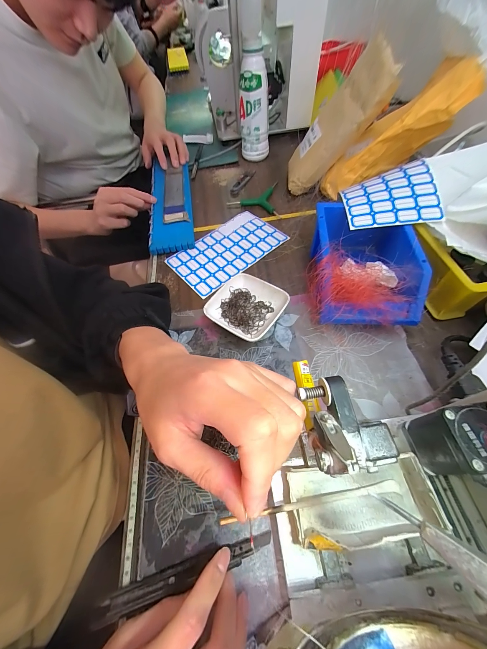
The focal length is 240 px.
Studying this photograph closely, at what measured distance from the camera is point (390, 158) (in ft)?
1.44

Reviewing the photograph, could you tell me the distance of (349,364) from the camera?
0.31 m

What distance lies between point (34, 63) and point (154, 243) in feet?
1.35

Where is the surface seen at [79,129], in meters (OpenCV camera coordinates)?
(-0.382, -0.455, 0.567)

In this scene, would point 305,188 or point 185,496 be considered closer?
point 185,496

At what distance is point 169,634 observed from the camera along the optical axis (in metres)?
0.16

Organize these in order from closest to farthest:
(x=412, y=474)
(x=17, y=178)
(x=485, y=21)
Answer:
(x=412, y=474) → (x=485, y=21) → (x=17, y=178)

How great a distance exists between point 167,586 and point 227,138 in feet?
2.77

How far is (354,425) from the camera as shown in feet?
0.50

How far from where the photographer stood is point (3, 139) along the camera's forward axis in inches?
18.15

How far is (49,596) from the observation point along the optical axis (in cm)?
25.8

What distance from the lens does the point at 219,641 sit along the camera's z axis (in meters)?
0.17

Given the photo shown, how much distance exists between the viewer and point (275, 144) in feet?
2.17

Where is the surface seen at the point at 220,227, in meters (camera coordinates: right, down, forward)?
(-0.045, -0.186, 0.468)

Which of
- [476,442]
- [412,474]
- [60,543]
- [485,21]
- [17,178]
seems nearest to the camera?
[476,442]

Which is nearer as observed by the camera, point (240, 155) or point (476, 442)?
point (476, 442)

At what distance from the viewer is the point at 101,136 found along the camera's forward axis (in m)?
0.62

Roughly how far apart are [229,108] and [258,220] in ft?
1.74

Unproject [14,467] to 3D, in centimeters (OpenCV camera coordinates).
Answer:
(-21.8, 13.6, 23.1)

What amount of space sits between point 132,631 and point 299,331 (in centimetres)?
31.6

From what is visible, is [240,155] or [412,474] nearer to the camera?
[412,474]

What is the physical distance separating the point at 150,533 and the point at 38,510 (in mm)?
132

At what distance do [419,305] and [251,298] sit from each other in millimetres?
217
